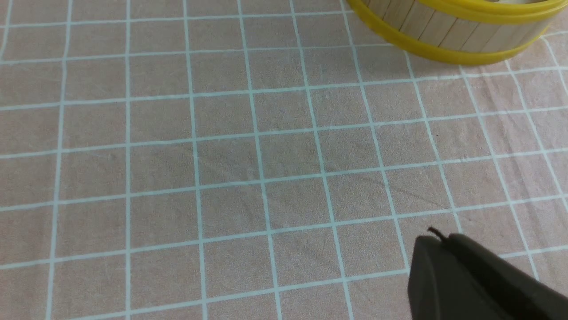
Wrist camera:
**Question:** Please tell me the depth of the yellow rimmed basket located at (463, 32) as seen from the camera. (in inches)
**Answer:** roughly 12.7 inches

